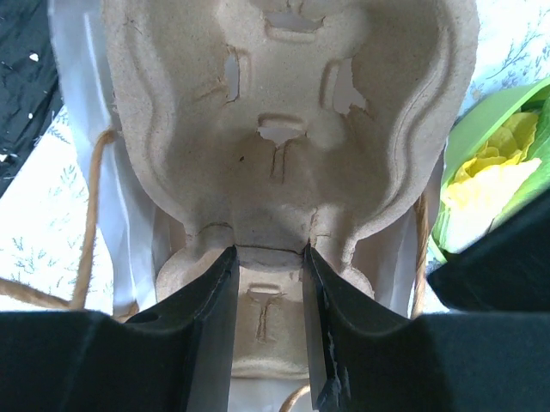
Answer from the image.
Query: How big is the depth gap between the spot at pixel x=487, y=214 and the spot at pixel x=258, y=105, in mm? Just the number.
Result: 292
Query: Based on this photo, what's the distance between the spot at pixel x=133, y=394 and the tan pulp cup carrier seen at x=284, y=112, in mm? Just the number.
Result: 124
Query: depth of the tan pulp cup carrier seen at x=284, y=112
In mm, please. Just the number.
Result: 138
